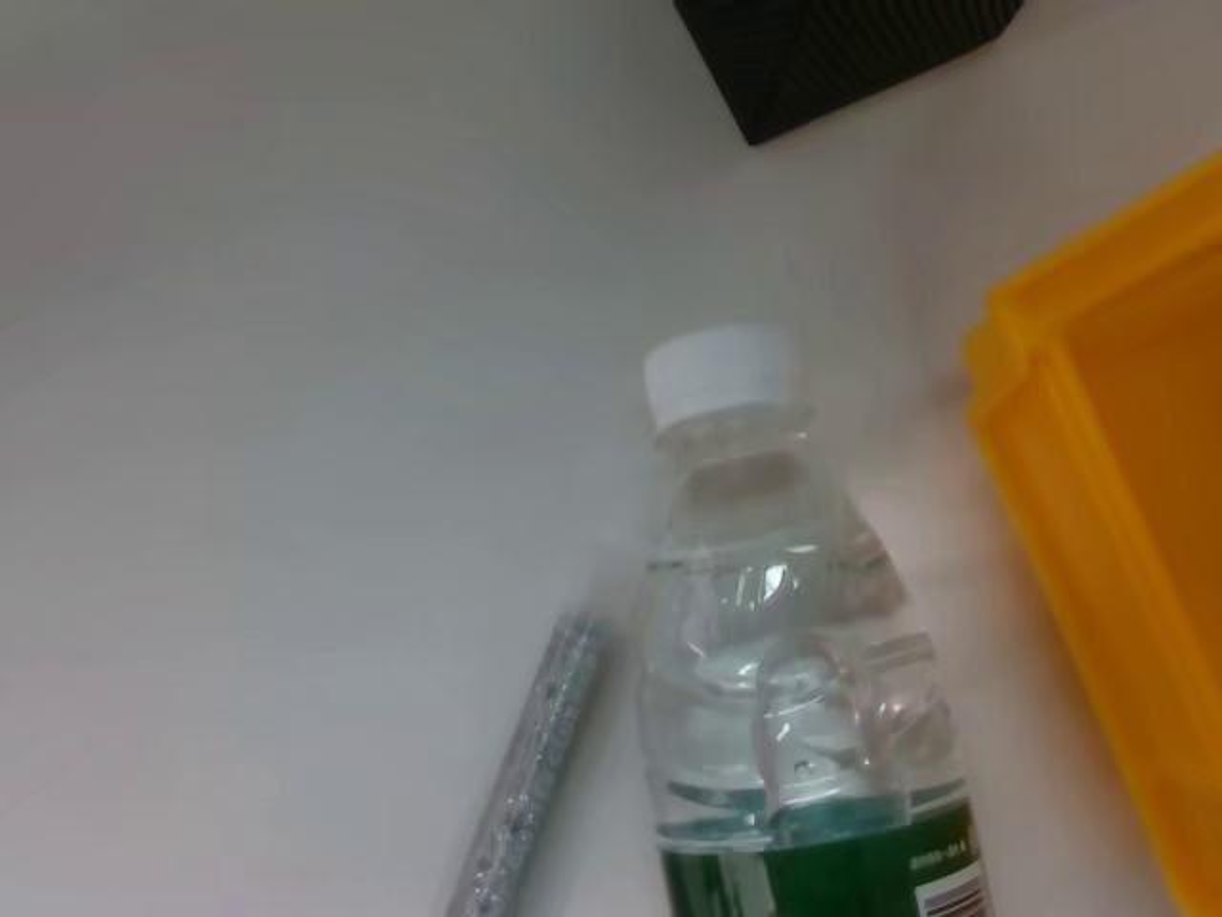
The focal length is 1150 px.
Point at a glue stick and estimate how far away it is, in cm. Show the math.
Position in the image: (545, 755)
Edge pixels: (505, 757), (563, 778)
Span in the image = √((563 - 505)² + (778 - 757)²) = 62 px
Physical span ≈ 1.3 cm
Distance from the camera = focal length × physical span / span in the image = 1150 × 1.3 / 62 = 24.1 cm
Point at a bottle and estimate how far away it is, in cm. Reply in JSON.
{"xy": [802, 669], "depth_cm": 22.1}
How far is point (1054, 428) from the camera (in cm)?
21.4
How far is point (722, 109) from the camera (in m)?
0.283
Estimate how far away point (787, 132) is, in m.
0.281
